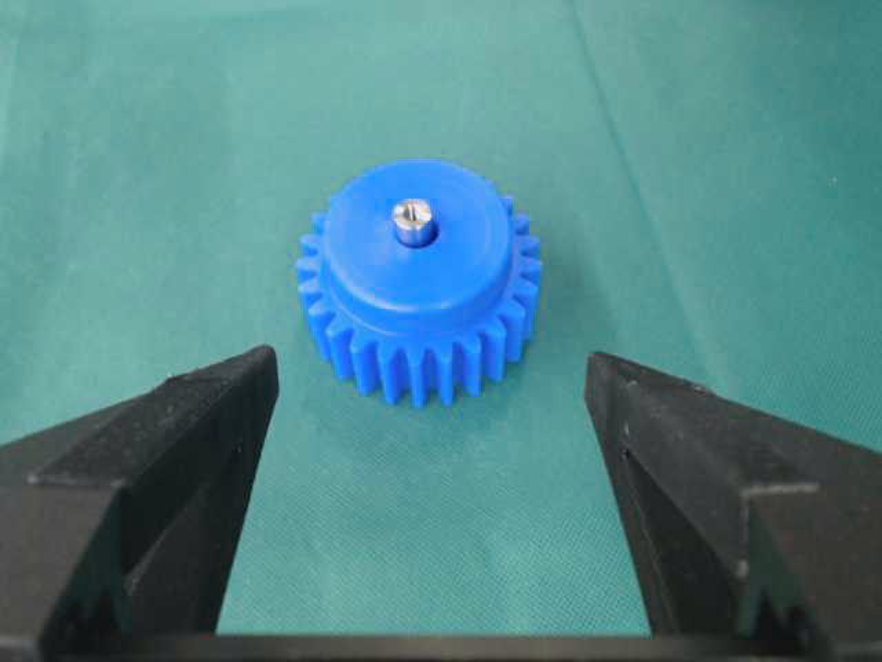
What depth would a depth sensor at the camera report for the gear?
A. 44.9 centimeters B. 26.9 centimeters
B
How wide does the hand have to open to take the gear?
A. 7.8 centimeters B. 3.7 centimeters
A
Depth of the silvery shaft from the viewer?
A. 12.5 centimeters B. 18.5 centimeters C. 40.9 centimeters D. 27.5 centimeters
D
